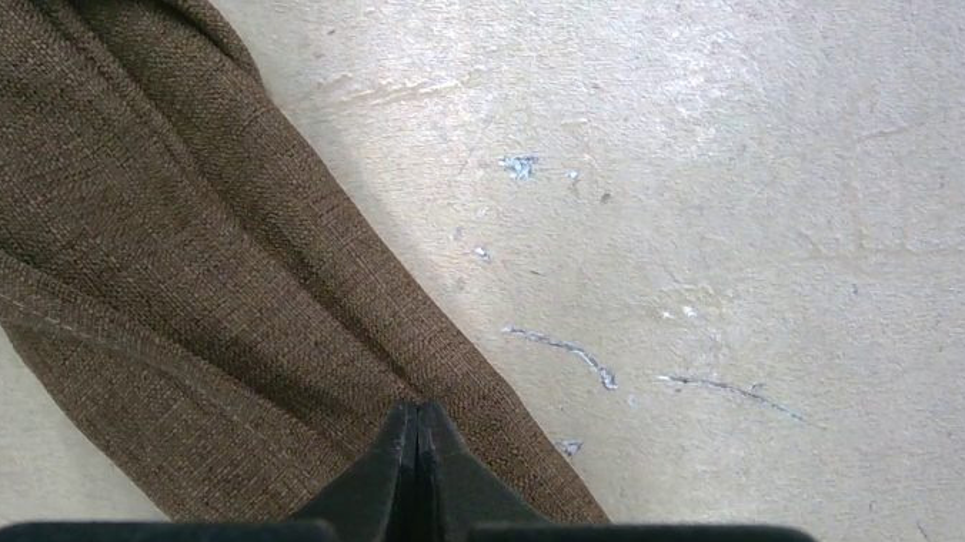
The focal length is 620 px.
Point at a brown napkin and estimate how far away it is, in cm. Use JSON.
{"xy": [66, 159], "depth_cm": 14.2}
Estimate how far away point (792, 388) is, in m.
0.148
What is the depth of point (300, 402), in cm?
14.7
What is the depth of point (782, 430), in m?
0.150
